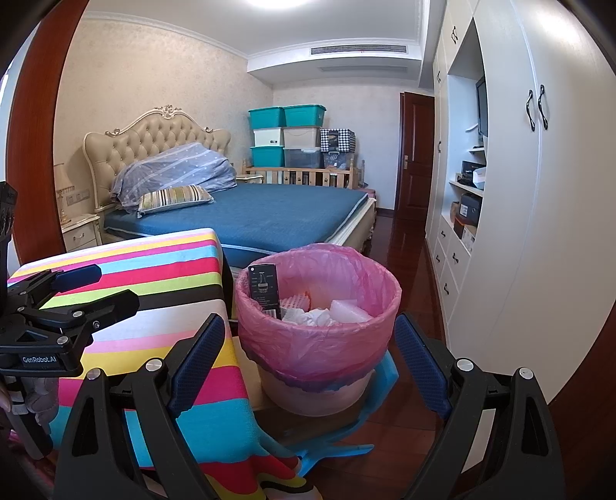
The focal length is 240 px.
### Checking: how far is point <255, 343> from my camera right now?
0.269 m

### What's the depth of point <165, 392> in this frame?
0.058 m

### How much farther off is point <392, 267> than point <467, 234>?
1.057 m

### If you measured straight from point <408, 170> to point <467, 234> with a ruler, what would you get?
2.725 m

